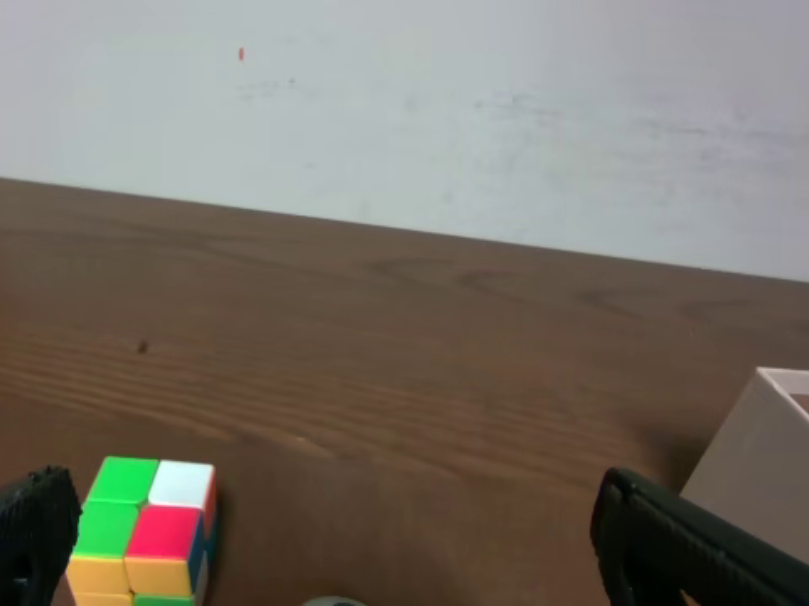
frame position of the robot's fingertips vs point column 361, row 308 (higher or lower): lower
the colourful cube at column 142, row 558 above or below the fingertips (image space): below
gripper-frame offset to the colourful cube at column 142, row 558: left: 7.0 cm, down: 10.6 cm, forward: 7.3 cm
